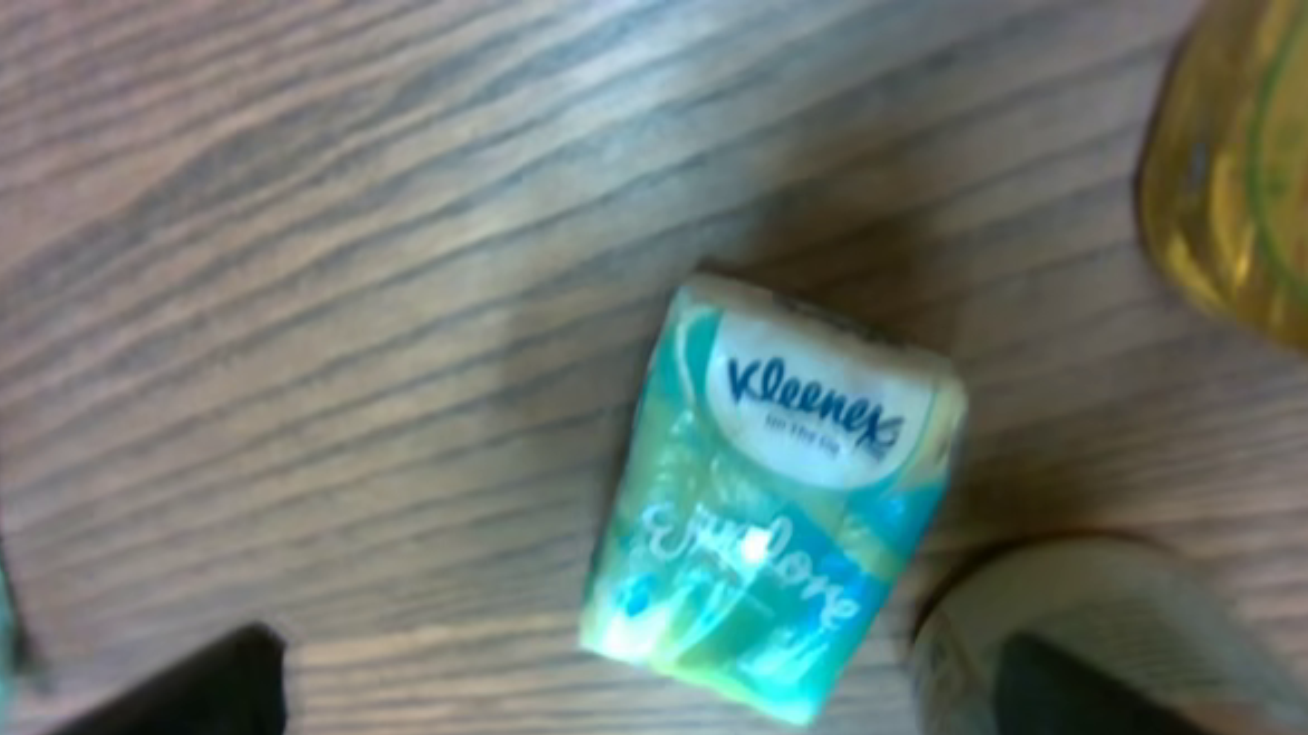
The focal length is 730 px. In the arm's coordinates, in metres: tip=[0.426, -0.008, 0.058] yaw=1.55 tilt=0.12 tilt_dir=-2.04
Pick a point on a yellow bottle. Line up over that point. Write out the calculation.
Yellow bottle: pixel (1273, 63)
Going straight down, the gripper lands at: (680, 519)
Offset right in the image ≈ 0.079 m
Offset up in the image ≈ 0.074 m
Image right, in the arm's axes = (cos(yaw), sin(yaw)) = (cos(1.55), sin(1.55)) = (0.021, 1.000)
Image up, in the arm's axes = (-sin(yaw), cos(yaw)) = (-1.000, 0.021)
Move = offset right × image right + offset up × image up = 0.079 × (0.021, 1.000) + 0.074 × (-1.000, 0.021) = (-0.072, 0.081) m
New position = tip + move = (0.426, -0.008) + (-0.072, 0.081) = (0.354, 0.073) m
Distance to move = √((-0.072)² + 0.081²) = 0.108 m
Lined up already (within 0.02 m)? 0.108 ≥ 0.02, so no
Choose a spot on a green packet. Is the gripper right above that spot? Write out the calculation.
Green packet: pixel (795, 414)
Going straight down, the gripper lands at: (680, 519)
Offset right in the image ≈ 0.019 m
Offset up in the image ≈ 0.021 m
Image right, in the arm's axes = (cos(yaw), sin(yaw)) = (cos(1.55), sin(1.55)) = (0.021, 1.000)
Image up, in the arm's axes = (-sin(yaw), cos(yaw)) = (-1.000, 0.021)
Move = offset right × image right + offset up × image up = 0.019 × (0.021, 1.000) + 0.021 × (-1.000, 0.021) = (-0.021, 0.019) m
New position = tip + move = (0.426, -0.008) + (-0.021, 0.019) = (0.405, 0.011) m
Distance to move = √((-0.021)² + 0.019²) = 0.028 m
Lined up (within 0.02 m)? 0.028 ≥ 0.02, so no
